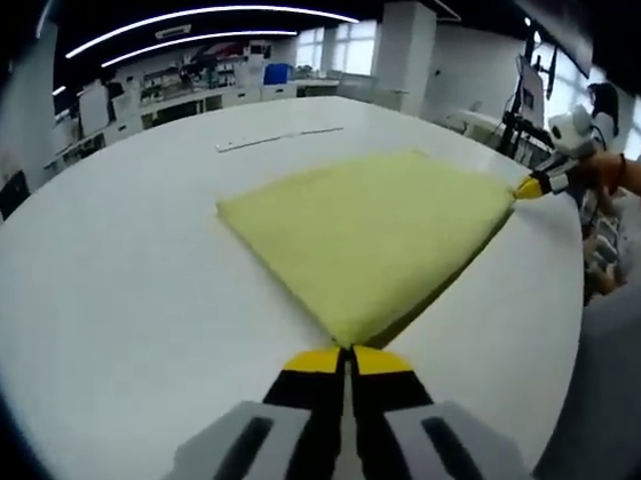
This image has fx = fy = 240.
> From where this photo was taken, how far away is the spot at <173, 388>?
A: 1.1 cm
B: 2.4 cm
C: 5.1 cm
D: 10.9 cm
D
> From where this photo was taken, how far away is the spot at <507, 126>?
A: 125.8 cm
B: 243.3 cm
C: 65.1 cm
C
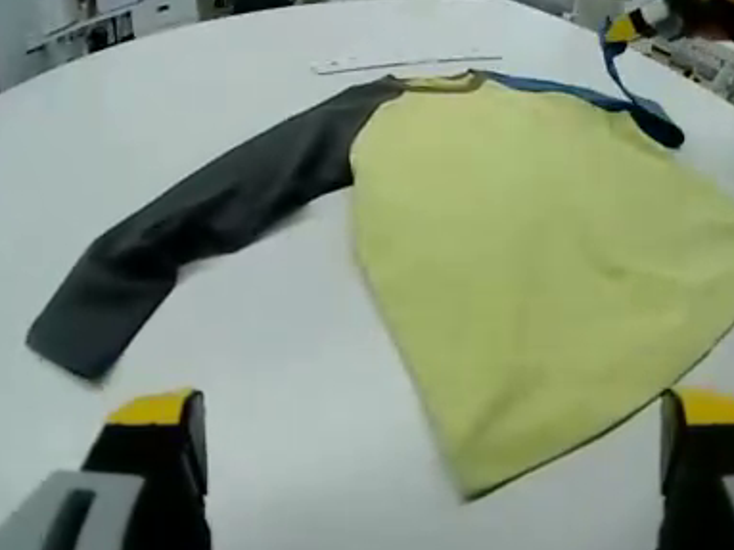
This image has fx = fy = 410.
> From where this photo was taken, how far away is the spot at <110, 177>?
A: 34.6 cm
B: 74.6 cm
A
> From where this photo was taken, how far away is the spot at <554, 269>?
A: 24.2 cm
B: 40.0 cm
A
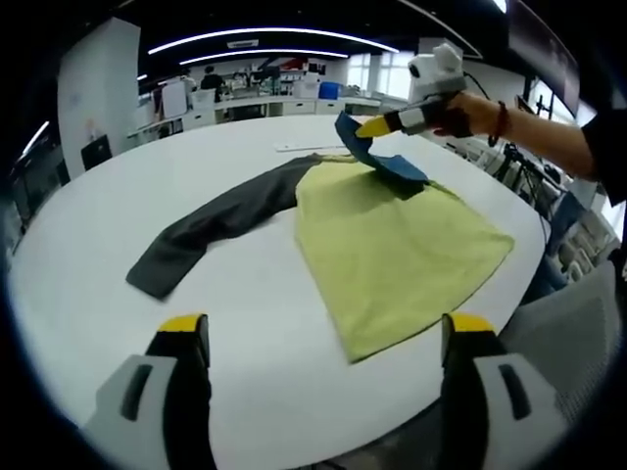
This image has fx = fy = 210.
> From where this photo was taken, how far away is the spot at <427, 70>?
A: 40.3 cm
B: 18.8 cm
B
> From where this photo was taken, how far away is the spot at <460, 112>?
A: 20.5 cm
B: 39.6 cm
A
